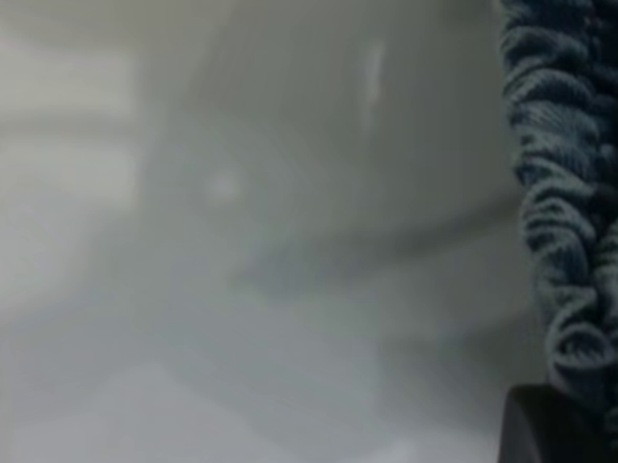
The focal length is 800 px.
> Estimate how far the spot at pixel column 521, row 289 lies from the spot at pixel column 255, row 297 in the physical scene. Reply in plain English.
The straight-line distance between the spot at pixel column 255, row 297 and the spot at pixel column 521, row 289 is 57mm.
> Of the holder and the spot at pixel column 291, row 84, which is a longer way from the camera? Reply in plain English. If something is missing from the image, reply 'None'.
None
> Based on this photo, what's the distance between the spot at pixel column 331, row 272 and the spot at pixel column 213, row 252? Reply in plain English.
The spot at pixel column 331, row 272 and the spot at pixel column 213, row 252 are 25mm apart.
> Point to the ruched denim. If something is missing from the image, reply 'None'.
column 601, row 203
